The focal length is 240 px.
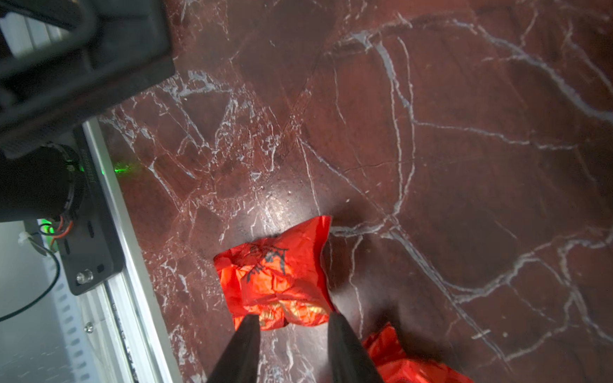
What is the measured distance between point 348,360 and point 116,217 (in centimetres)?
23.3

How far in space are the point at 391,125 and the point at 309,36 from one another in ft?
0.248

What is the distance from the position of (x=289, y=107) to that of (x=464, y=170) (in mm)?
107

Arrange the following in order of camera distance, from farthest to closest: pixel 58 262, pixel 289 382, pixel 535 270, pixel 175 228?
1. pixel 58 262
2. pixel 175 228
3. pixel 289 382
4. pixel 535 270

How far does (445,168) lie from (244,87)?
138mm

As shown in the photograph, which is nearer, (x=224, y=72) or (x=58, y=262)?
(x=224, y=72)

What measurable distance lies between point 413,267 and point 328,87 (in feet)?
0.368

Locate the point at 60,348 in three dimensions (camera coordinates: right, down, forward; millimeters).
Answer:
(-260, 155, 233)

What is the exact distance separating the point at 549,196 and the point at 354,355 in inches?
4.73

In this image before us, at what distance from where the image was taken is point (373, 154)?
0.143m

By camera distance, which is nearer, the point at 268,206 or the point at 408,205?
the point at 408,205

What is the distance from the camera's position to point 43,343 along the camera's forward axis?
24.0cm

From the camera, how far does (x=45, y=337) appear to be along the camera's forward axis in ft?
0.786

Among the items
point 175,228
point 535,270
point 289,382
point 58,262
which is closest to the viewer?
point 535,270

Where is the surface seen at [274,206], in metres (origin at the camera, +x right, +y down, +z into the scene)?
(-0.023, 0.010, 0.163)

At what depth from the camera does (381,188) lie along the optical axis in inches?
5.59

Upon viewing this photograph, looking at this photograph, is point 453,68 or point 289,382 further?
point 289,382

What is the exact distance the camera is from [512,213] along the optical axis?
0.407 feet

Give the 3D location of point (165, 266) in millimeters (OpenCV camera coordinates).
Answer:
(-120, 60, 194)

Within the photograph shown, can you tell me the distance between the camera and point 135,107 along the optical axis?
0.201 meters

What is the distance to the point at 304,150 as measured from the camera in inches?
6.12

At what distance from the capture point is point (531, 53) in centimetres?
12.1

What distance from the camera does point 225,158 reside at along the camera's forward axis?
17.4cm
